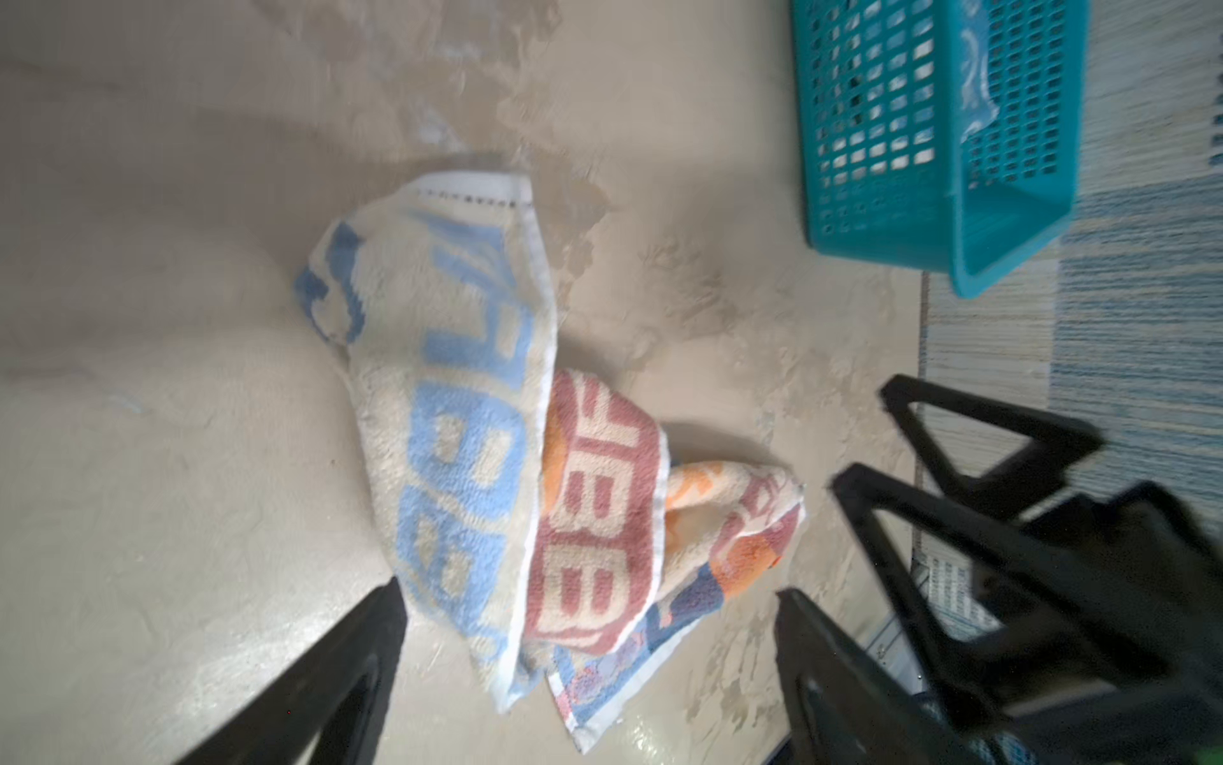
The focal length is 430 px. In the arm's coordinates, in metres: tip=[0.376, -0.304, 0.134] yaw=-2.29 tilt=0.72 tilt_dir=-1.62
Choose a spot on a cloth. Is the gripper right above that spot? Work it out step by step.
Cloth: pixel (422, 282)
Going straight down, the gripper lands at: (489, 532)
Gap right in the image: about -0.017 m
Gap up in the image: about 0.074 m
Image right, in the arm's axes = (cos(yaw), sin(yaw)) = (cos(-2.29), sin(-2.29)) = (-0.659, -0.752)
Image up, in the arm's axes = (-sin(yaw), cos(yaw)) = (0.752, -0.659)
Move = gap right * image right + gap up * image up = -0.017 * (-0.659, -0.752) + 0.074 * (0.752, -0.659) = (0.067, -0.036) m
Target = tip + move = (0.376, -0.304) + (0.067, -0.036) = (0.443, -0.340) m
Length of the move = sqrt(0.067^2 + (-0.036)^2) = 0.076 m
Lined up (within 0.02 m)? 0.076 >= 0.02, so no
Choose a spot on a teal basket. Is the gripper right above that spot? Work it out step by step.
Teal basket: pixel (927, 200)
Going straight down, the gripper lands at: (489, 532)
Gap right in the image: about 0.261 m
Gap up in the image: about 0.137 m
Image right, in the arm's axes = (cos(yaw), sin(yaw)) = (cos(-2.29), sin(-2.29)) = (-0.659, -0.752)
Image up, in the arm's axes = (-sin(yaw), cos(yaw)) = (0.752, -0.659)
Move = gap right * image right + gap up * image up = 0.261 * (-0.659, -0.752) + 0.137 * (0.752, -0.659) = (-0.069, -0.287) m
Target = tip + move = (0.376, -0.304) + (-0.069, -0.287) = (0.307, -0.591) m
Length of the move = sqrt((-0.069)^2 + (-0.287)^2) = 0.295 m
Lined up (within 0.02 m)? 0.295 >= 0.02, so no
